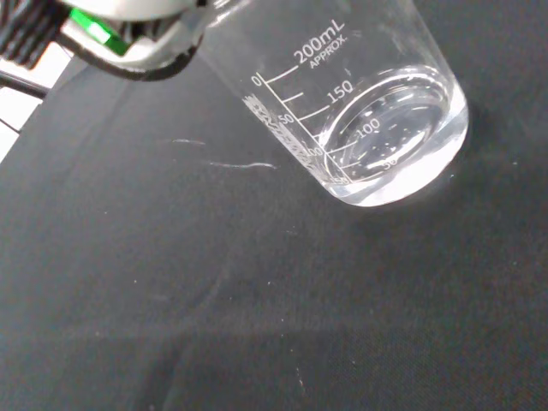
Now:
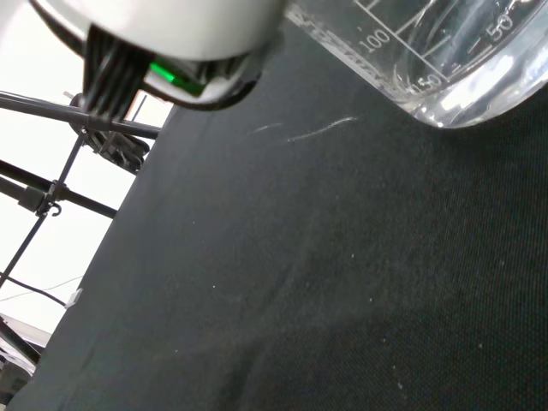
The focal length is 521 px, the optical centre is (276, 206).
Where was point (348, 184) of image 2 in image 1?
[266, 223]
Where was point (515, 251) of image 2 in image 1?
[379, 305]
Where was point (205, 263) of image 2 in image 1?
[123, 257]
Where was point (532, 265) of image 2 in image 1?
[388, 316]
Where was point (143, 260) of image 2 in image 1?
[43, 237]
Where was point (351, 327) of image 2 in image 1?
[266, 337]
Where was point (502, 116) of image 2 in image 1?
[381, 207]
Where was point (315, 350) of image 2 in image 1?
[237, 350]
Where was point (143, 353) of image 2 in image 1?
[56, 330]
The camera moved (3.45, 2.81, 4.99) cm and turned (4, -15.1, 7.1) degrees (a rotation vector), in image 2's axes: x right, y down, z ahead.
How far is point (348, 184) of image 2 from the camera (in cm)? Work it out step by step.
In image 1: (266, 223)
Lens distortion: small
Corrected for the turn = (266, 223) rotated by (-4, 15.1, -7.1) degrees = (411, 253)
Shift in y = 253 - 184 = 69 px
Pixels from centre = 253 - 206 = 47 px
Depth = (focal length · move down - pixels from centre · move ahead) / shift = (521 · 2.81 - 47 · 4.99) / 69 = (1464.01 - 234.53) / 69 = 1229.48 / 69 = 17.8 cm
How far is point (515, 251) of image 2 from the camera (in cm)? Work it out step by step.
In image 1: (379, 305)
Lens distortion: small
Corrected for the turn = (379, 305) rotated by (-4, 15.1, -7.1) degrees = (552, 331)
Shift in y = 331 - 251 = 80 px
Pixels from centre = 331 - 206 = 125 px
Depth = (focal length · move down - pixels from centre · move ahead) / shift = (521 · 2.81 - 125 · 4.99) / 80 = (1464.01 - 623.75) / 80 = 840.26 / 80 = 10.5 cm
